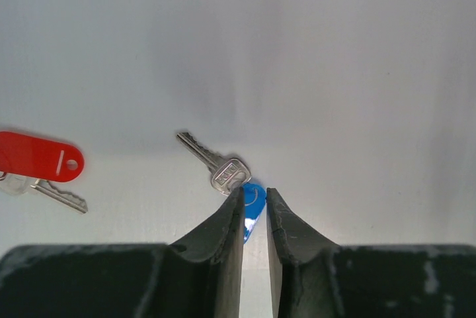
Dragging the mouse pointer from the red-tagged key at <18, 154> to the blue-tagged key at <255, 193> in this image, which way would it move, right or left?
Right
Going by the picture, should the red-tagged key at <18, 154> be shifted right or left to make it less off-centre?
Right
